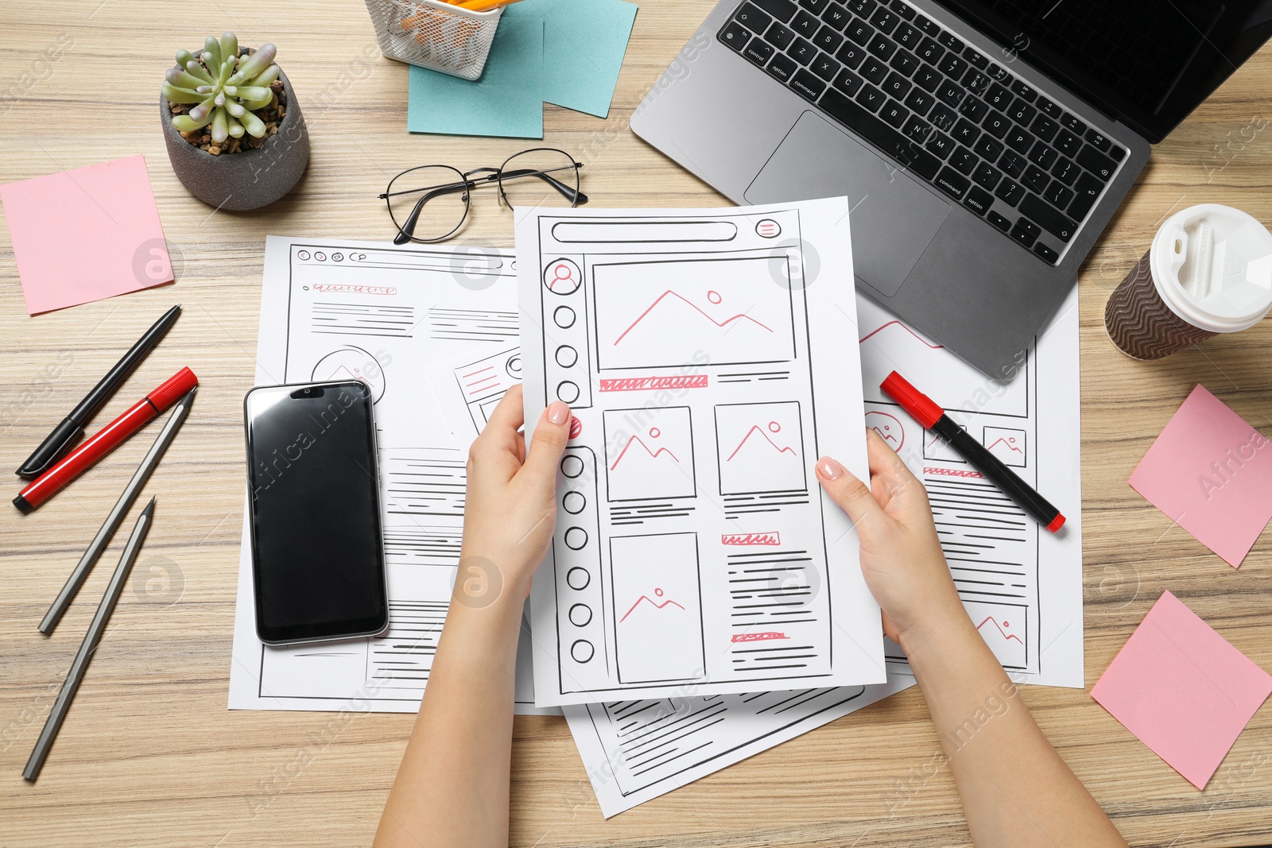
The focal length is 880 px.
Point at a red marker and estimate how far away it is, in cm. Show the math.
Location: (971, 451)
Edges: (886, 377), (1061, 527)
Apparent span = sqrt((1061 - 886)^2 + (527 - 377)^2) = 230 px
Physical span ≈ 14.8 cm
Distance = focal length * physical span / apparent span = 880 * 14.8 / 230 = 56.6 cm
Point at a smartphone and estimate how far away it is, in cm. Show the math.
Location: (315, 513)
Edges: (307, 383), (322, 637)
Apparent span = sqrt((322 - 307)^2 + (637 - 383)^2) = 254 px
Physical span ≈ 15.6 cm
Distance = focal length * physical span / apparent span = 880 * 15.6 / 254 = 54.0 cm
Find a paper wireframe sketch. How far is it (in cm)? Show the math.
Location: (696, 451)
Edges: (684, 210), (707, 695)
Apparent span = sqrt((707 - 684)^2 + (695 - 210)^2) = 486 px
Physical span ≈ 29.5 cm
Distance = focal length * physical span / apparent span = 880 * 29.5 / 486 = 53.4 cm
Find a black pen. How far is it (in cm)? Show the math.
Location: (95, 400)
Edges: (23, 478), (180, 304)
Apparent span = sqrt((180 - 23)^2 + (478 - 304)^2) = 234 px
Physical span ≈ 14.3 cm
Distance = focal length * physical span / apparent span = 880 * 14.3 / 234 = 53.8 cm
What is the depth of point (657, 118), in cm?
58.1
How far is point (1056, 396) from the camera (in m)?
0.583
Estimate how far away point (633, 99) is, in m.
0.590
